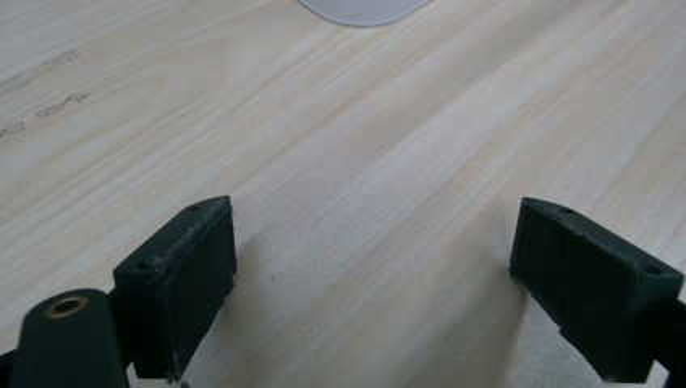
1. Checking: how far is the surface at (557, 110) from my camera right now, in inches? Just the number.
5.5
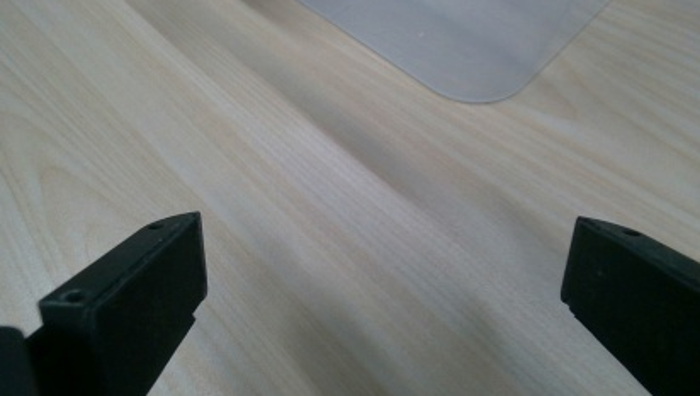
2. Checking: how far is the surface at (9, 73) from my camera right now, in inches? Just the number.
6.7
